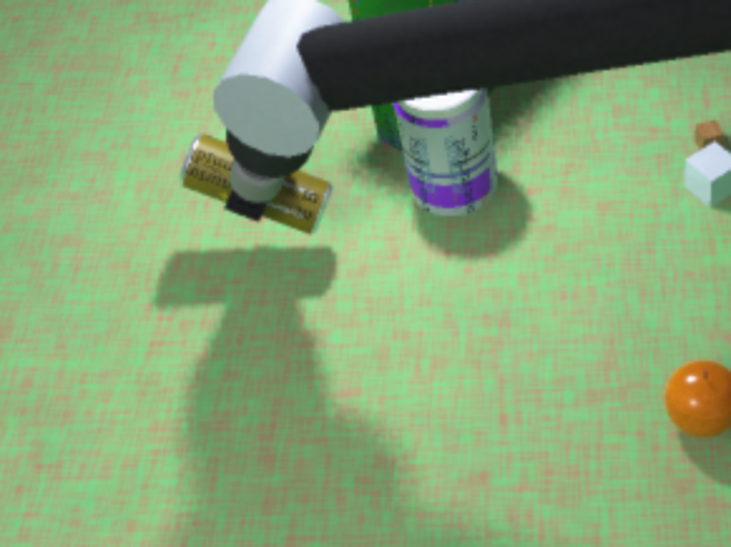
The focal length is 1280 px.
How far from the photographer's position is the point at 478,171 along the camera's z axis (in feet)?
4.043

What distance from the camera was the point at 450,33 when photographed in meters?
0.917

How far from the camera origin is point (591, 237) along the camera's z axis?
4.032ft

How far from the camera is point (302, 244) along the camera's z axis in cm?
128.4

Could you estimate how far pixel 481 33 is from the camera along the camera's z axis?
905mm

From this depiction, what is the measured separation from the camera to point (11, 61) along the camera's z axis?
1.538 metres

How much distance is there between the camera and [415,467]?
3.604ft

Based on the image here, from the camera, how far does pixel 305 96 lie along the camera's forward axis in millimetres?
964
